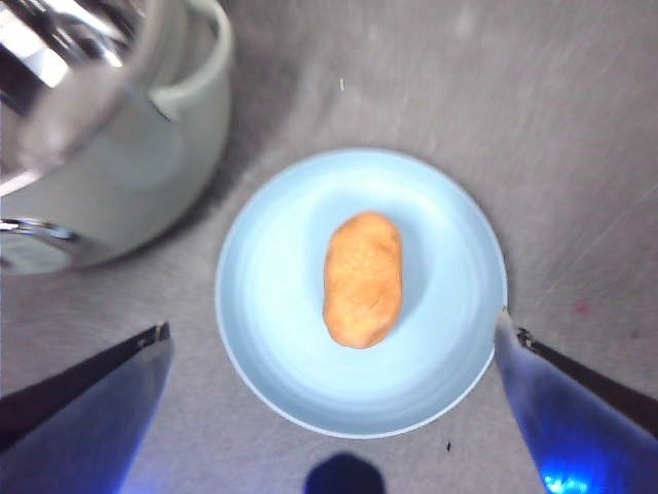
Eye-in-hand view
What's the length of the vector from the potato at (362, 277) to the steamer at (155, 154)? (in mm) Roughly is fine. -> 147
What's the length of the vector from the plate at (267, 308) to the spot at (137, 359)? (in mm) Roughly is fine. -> 243
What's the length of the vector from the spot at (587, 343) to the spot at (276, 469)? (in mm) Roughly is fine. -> 229
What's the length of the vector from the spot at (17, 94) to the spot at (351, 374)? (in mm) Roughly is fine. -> 346
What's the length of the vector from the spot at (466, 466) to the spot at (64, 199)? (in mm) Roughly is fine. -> 295
